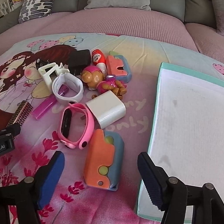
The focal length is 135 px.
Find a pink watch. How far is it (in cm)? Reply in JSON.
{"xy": [73, 126], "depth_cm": 19.2}
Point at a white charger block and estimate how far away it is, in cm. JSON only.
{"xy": [106, 108], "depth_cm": 17.7}
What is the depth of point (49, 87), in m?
0.222
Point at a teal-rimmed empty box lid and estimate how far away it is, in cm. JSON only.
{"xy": [206, 134], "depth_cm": 15.3}
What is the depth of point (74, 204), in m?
0.132
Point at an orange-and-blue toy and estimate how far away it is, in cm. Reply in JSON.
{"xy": [104, 160], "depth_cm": 14.4}
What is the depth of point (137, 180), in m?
0.141
